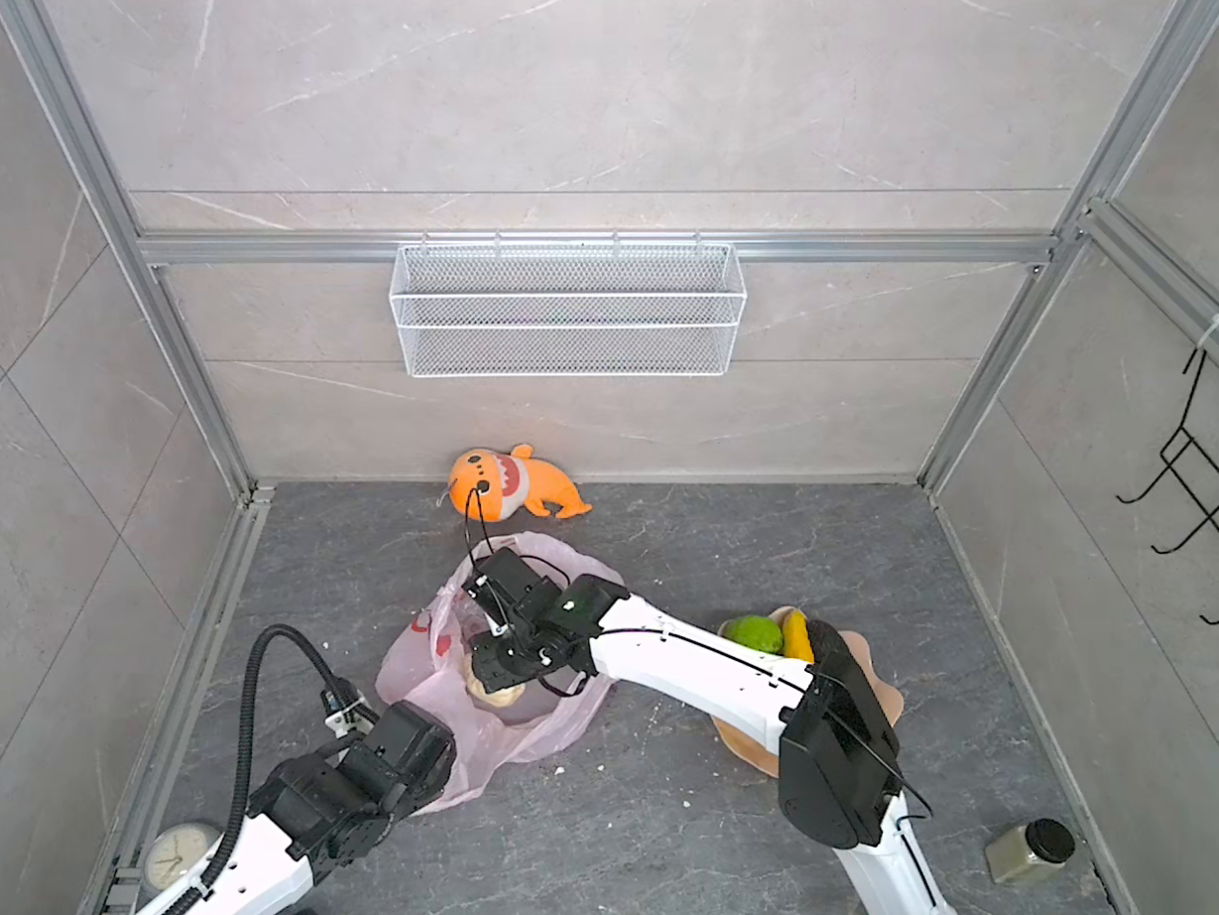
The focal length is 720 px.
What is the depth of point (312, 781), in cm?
54.6
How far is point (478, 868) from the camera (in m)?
0.838
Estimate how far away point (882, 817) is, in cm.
56.8
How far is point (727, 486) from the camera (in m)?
1.230
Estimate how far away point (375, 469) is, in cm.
125.9
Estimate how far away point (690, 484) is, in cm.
123.3
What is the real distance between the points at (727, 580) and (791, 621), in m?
0.165
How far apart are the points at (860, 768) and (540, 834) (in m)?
0.438
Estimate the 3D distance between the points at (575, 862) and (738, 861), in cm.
19.0
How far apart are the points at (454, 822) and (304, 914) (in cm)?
22.0
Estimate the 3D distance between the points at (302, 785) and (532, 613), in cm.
24.9
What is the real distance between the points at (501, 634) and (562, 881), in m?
0.296
